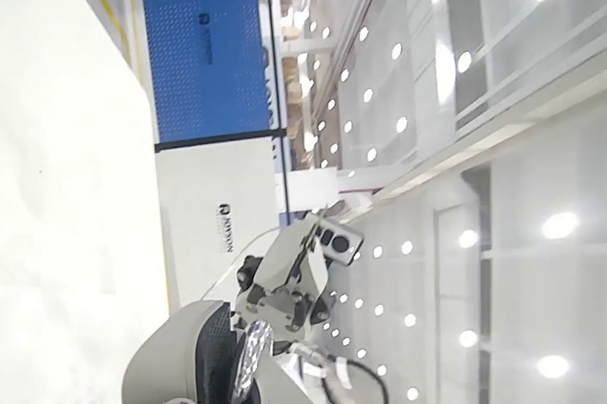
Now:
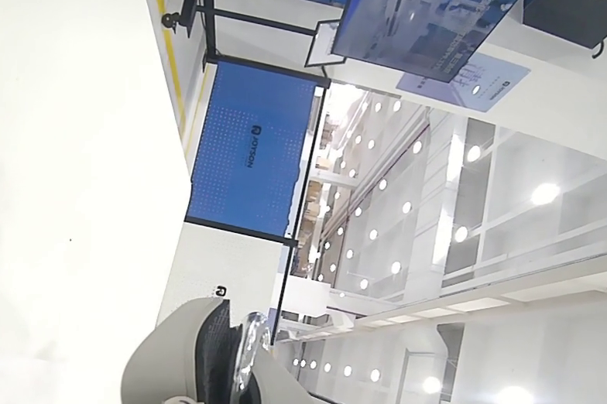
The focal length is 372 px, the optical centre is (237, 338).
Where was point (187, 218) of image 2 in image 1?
[160, 146]
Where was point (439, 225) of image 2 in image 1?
[437, 60]
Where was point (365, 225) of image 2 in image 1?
[357, 88]
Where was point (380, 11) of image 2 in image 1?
out of view
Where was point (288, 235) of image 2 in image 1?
[274, 126]
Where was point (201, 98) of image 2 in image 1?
[135, 7]
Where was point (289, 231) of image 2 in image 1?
[274, 122]
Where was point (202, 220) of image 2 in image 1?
[177, 142]
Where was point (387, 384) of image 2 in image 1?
[422, 252]
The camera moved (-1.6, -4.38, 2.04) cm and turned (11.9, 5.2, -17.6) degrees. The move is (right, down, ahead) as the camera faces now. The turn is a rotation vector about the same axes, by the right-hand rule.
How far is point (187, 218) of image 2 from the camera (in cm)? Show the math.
Match in image 1: (160, 146)
Lens distortion: small
Without the rotation = (160, 146) rotated by (-11.9, -5.2, 17.6) degrees = (179, 215)
Disparity in x = 179 - 187 = -8 px, too small to triangulate
Depth by eye ≈ 331.9 cm
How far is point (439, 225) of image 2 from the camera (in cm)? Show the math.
Match in image 1: (437, 60)
Lens distortion: too large to triangulate
Depth by eye ≈ 591.8 cm
